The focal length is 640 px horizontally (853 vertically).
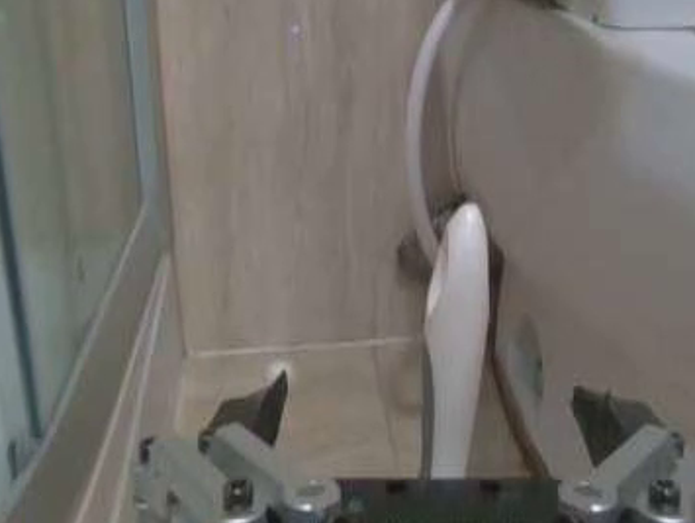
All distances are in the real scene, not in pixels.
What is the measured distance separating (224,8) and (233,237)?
0.222m

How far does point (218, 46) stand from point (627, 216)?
22.06 inches

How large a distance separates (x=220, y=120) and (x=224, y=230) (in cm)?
10.9

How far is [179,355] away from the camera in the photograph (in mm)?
880

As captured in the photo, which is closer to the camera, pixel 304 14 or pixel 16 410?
pixel 16 410

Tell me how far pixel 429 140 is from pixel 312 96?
219mm

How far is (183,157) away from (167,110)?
4.8cm

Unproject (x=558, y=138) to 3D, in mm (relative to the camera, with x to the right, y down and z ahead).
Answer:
(160, -70, 466)

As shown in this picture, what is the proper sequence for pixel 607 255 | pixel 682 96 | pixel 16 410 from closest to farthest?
pixel 682 96
pixel 607 255
pixel 16 410

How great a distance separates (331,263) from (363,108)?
0.558 feet

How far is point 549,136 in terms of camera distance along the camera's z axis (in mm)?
480

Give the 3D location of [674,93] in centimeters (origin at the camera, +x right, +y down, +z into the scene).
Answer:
(19.8, -7.6, 36.5)

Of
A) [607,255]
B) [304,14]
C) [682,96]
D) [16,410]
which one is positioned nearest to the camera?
[682,96]

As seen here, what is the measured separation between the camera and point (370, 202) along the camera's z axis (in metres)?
0.888

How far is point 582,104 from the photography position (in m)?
0.437

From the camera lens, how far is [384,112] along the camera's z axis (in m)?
0.855

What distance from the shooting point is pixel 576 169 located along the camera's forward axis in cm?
44.6

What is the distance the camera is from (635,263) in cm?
40.5

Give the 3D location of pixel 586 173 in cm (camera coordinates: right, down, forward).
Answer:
(16.9, -4.7, 43.6)

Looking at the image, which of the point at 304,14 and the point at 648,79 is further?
the point at 304,14

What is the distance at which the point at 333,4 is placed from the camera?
2.656 ft

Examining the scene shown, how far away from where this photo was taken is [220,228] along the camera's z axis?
858mm

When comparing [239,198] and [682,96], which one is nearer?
[682,96]
